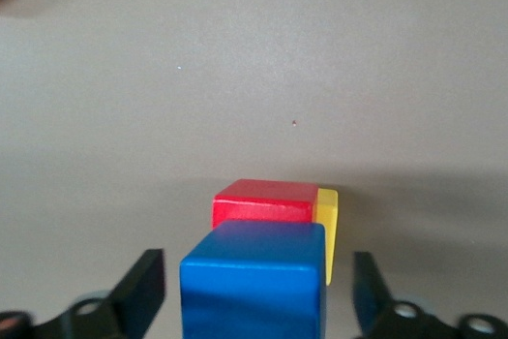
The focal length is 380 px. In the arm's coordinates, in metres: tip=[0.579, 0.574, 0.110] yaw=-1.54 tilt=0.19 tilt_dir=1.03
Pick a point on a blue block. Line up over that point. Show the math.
Blue block: at (254, 292)
Where the gripper would land: (262, 265)
Error right in the image ≈ 0.006 m, ignoring height (the point only appears left of the landing spot because of the viewpoint)
Error up in the image ≈ 0.005 m, ignoring height (the point only appears below the landing spot because of the viewpoint)
Image right, in the arm's axes = (cos(yaw), sin(yaw)) = (cos(-1.54), sin(-1.54)) = (0.031, -1.000)
Image up, in the arm's axes = (-sin(yaw), cos(yaw)) = (1.000, 0.031)
Move = error right · image right + error up · image up = 0.006 · (0.031, -1.000) + 0.005 · (1.000, 0.031) = (0.005, -0.006) m
New position = tip + move = (0.579, 0.574) + (0.005, -0.006) = (0.584, 0.568) m
Length of the move = √(0.005² + (-0.006)²) = 0.008 m
Lined up already (within 0.02 m)? 0.008 < 0.02, so yes
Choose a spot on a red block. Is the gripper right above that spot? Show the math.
Red block: at (263, 202)
Where the gripper would land: (262, 265)
Error right in the image ≈ -0.001 m
Error up in the image ≈ 0.025 m
Image right, in the arm's axes = (cos(yaw), sin(yaw)) = (cos(-1.54), sin(-1.54)) = (0.031, -1.000)
Image up, in the arm's axes = (-sin(yaw), cos(yaw)) = (1.000, 0.031)
Move = error right · image right + error up · image up = -0.001 · (0.031, -1.000) + 0.025 · (1.000, 0.031) = (0.025, 0.002) m
New position = tip + move = (0.579, 0.574) + (0.025, 0.002) = (0.604, 0.576) m
Length of the move = √(0.025² + 0.002²) = 0.025 m
Lined up (within 0.02 m)? 0.025 ≥ 0.02, so no
